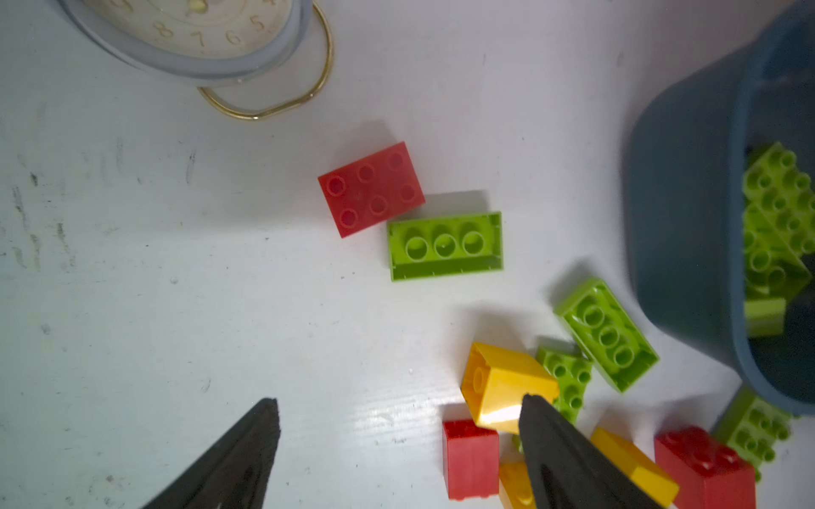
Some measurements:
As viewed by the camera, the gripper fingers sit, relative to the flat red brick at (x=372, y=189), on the right.
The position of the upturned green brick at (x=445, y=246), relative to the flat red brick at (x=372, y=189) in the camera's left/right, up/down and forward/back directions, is 4.0 centimeters to the right, 2.7 centimeters down and 1.4 centimeters forward.
